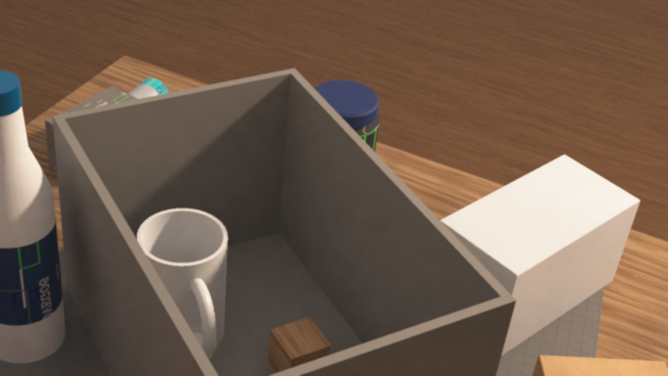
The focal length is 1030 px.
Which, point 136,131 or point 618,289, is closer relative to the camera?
point 136,131

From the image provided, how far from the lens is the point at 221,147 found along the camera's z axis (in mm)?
840

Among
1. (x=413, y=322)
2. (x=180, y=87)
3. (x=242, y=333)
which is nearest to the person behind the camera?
(x=413, y=322)

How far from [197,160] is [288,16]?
1977 mm

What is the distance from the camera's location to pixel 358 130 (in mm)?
879

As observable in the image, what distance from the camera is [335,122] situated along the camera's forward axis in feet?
2.566

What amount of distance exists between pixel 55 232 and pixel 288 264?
226 mm

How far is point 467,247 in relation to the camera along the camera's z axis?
2.647 feet

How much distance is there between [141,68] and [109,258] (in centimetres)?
48.9

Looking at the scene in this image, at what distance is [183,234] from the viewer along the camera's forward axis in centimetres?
80.1

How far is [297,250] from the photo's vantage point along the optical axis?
0.901 metres

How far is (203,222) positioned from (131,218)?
7.8 cm

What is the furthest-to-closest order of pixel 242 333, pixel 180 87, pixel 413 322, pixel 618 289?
pixel 180 87
pixel 618 289
pixel 242 333
pixel 413 322

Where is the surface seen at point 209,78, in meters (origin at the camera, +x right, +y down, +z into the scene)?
(-0.300, -0.262, 2.466)

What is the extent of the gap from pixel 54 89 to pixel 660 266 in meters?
1.729

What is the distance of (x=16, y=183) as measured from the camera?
695mm

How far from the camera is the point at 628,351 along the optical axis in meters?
0.856

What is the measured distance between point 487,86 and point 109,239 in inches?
77.63

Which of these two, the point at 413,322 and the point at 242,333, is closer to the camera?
the point at 413,322

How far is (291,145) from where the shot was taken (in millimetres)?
862

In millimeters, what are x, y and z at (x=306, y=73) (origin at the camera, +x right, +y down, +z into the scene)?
(-67, -282, 2529)

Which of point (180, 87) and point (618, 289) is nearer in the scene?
point (618, 289)

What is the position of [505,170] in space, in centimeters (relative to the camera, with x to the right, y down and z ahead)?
(37.9, -3.9, 227.4)
